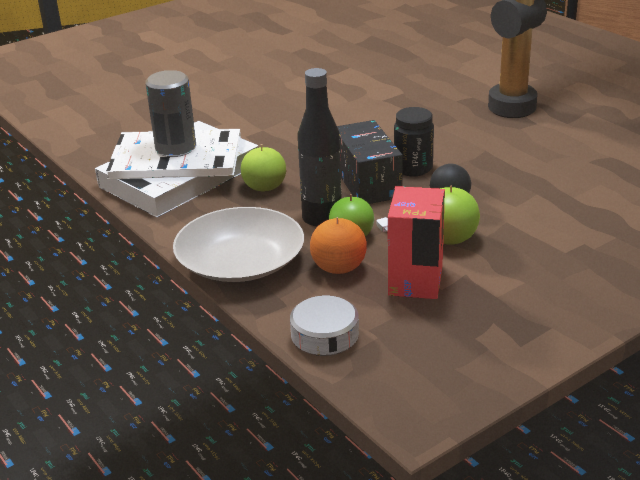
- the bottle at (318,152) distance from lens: 1.39 m.
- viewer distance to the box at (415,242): 1.25 m.
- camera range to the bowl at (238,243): 1.42 m.
